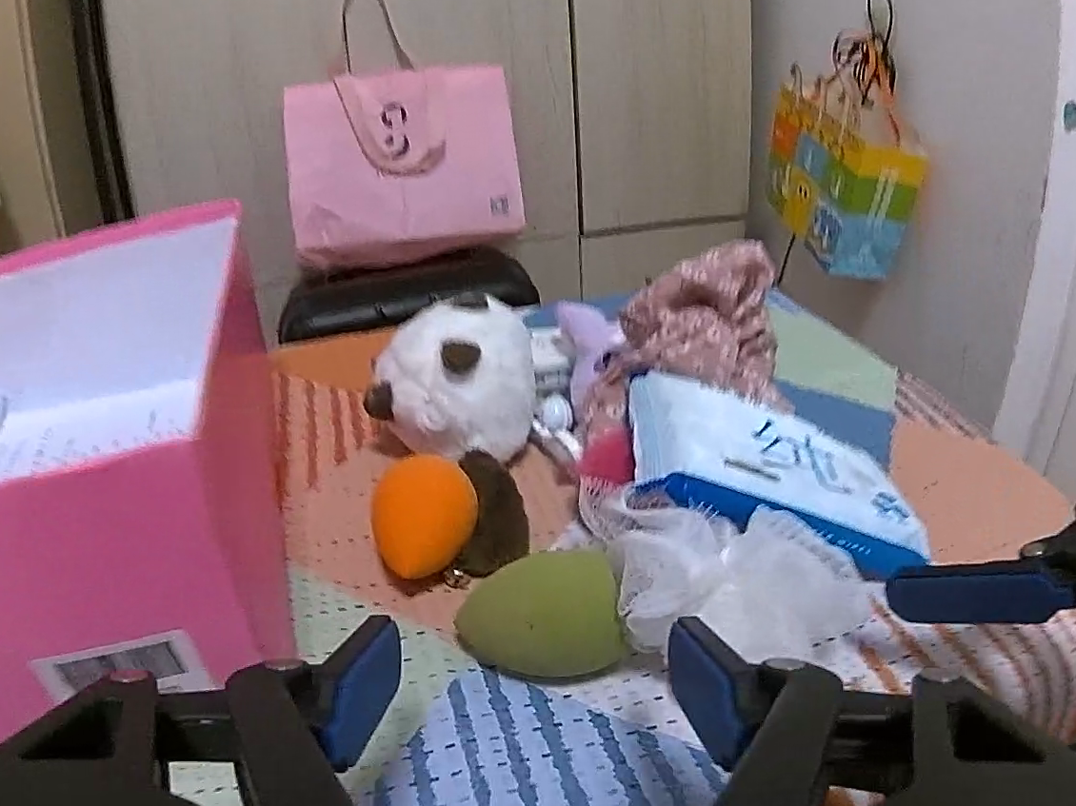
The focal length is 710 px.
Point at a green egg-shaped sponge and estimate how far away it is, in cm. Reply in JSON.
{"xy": [544, 618], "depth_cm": 21.0}
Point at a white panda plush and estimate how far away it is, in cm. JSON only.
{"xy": [453, 382], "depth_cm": 29.0}
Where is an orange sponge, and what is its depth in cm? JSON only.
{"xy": [422, 501], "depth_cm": 24.9}
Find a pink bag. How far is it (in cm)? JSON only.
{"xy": [401, 167], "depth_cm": 87.9}
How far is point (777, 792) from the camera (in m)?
0.07
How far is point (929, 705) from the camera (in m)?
0.08
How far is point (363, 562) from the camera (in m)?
0.27
